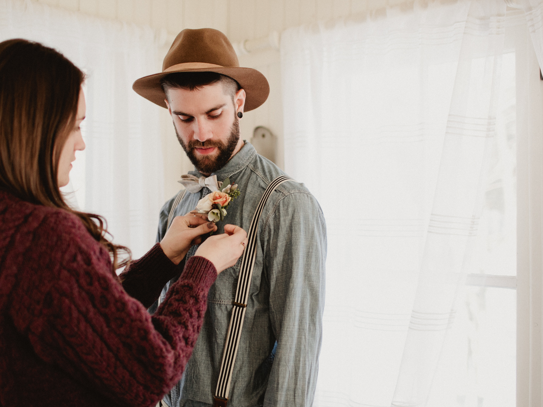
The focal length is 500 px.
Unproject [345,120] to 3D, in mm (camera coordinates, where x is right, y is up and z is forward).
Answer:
(335, 375, 2266)

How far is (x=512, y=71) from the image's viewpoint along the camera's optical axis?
78.6 inches

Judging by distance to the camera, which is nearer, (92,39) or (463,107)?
(463,107)

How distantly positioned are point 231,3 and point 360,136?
1.25m

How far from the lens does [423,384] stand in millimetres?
1919

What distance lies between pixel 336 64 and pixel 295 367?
1.48 m

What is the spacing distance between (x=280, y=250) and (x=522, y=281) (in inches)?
45.3

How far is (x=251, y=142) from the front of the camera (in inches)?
108

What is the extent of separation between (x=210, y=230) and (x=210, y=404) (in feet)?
1.54

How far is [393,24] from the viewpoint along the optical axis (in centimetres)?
212

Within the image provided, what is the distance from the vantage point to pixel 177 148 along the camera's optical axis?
279cm

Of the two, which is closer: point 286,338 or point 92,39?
point 286,338

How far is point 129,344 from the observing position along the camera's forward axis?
0.87m

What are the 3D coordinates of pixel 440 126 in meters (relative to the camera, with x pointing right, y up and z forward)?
(0.68, 0.31, 2.03)

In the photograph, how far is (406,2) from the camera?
2086mm

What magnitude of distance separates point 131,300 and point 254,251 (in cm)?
49

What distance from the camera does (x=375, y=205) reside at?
2.14 m

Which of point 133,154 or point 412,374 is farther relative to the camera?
point 133,154

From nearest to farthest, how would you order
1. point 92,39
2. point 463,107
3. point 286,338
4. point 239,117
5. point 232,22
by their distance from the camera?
1. point 286,338
2. point 239,117
3. point 463,107
4. point 92,39
5. point 232,22

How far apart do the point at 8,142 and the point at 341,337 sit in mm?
1714

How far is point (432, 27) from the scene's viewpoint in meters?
2.03

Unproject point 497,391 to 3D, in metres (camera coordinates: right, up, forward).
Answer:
(0.90, -0.75, 2.03)

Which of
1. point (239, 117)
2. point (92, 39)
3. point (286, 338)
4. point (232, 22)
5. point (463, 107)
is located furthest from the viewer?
point (232, 22)
